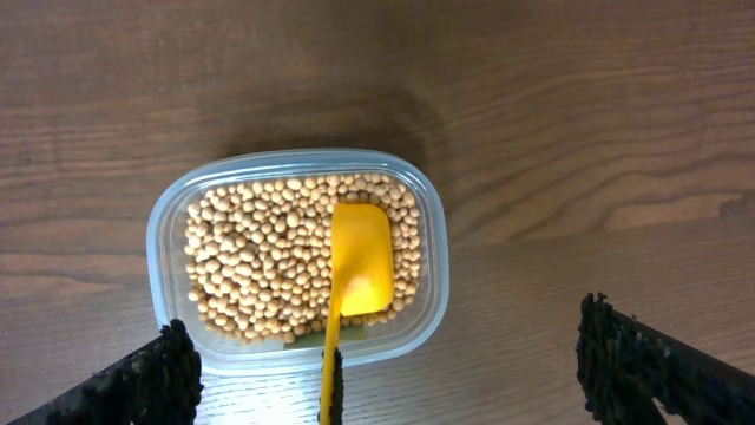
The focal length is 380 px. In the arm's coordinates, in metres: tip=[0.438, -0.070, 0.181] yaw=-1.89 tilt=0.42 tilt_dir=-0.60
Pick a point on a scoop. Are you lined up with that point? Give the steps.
Scoop: at (360, 236)
Spot straight below the gripper: (348, 269)
Gap right in the image ≈ 0.007 m
Gap up in the image ≈ 0.017 m
Image right, in the arm's axes = (cos(yaw), sin(yaw)) = (cos(-1.89), sin(-1.89)) = (-0.314, -0.949)
Image up, in the arm's axes = (-sin(yaw), cos(yaw)) = (0.949, -0.314)
Move = gap right · image right + gap up · image up = 0.007 · (-0.314, -0.949) + 0.017 · (0.949, -0.314) = (0.014, -0.012) m
New position = tip + move = (0.438, -0.070) + (0.014, -0.012) = (0.452, -0.082) m
Length of the move = √(0.014² + (-0.012)²) = 0.018 m
Lined up (within 0.02 m)? 0.018 < 0.02, so yes
